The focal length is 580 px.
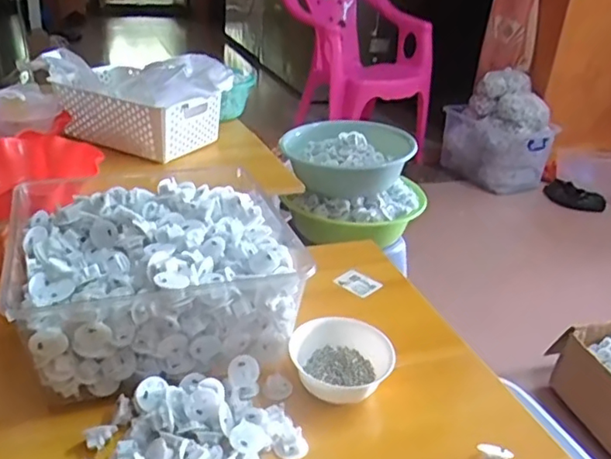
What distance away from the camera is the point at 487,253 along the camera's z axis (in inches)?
76.39

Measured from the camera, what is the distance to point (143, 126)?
3.339ft

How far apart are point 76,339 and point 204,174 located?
0.335 metres

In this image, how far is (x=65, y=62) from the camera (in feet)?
3.490

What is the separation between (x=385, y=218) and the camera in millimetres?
1194

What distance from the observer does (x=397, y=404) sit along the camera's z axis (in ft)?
2.046

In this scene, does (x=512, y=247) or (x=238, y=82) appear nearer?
(x=238, y=82)

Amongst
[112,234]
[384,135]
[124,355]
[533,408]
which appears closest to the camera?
[124,355]

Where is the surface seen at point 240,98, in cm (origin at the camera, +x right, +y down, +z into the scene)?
(-13.9, -28.1, 125.3)

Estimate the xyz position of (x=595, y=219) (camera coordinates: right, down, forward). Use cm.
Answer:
(96.6, -3.5, 194.1)

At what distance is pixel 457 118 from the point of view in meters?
2.233

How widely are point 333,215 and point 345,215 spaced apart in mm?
26

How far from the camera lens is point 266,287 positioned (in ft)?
1.986

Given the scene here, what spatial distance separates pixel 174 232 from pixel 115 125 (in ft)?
1.624

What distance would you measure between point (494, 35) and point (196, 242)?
1.849 m

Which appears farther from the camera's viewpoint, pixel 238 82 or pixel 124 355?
pixel 238 82

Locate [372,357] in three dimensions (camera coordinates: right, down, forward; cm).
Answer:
(7.6, 14.6, 66.0)

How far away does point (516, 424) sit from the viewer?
0.600 m

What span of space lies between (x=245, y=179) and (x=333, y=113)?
1.412 meters

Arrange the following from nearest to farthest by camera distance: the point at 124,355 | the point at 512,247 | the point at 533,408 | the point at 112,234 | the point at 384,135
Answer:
the point at 124,355
the point at 112,234
the point at 533,408
the point at 384,135
the point at 512,247

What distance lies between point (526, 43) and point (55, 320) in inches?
78.82

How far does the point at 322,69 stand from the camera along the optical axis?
2151mm

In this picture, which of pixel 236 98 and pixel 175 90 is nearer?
pixel 175 90
